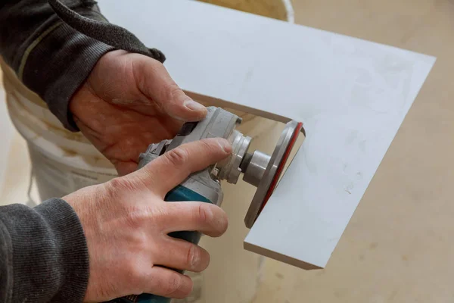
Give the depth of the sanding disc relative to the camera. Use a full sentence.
The sanding disc has a depth from the camera of 590 millimeters.
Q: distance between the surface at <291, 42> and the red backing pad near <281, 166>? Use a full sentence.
Measured point to point, the surface at <291, 42> and the red backing pad near <281, 166> are 184 millimeters apart.
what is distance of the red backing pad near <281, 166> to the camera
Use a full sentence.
From the viewpoint of this photo, the red backing pad near <281, 166> is 594 millimeters away.
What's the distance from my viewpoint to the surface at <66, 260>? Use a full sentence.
The surface at <66, 260> lies at roughly 529 millimeters from the camera.
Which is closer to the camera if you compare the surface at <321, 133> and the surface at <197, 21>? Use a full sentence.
Of the surface at <321, 133> and the surface at <197, 21>, the camera is closer to the surface at <321, 133>.
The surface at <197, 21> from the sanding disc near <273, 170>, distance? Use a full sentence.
Between the surface at <197, 21> and the sanding disc near <273, 170>, the distance is 229 millimeters.
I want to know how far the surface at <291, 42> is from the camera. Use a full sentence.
The camera depth at the surface at <291, 42> is 725 millimeters.
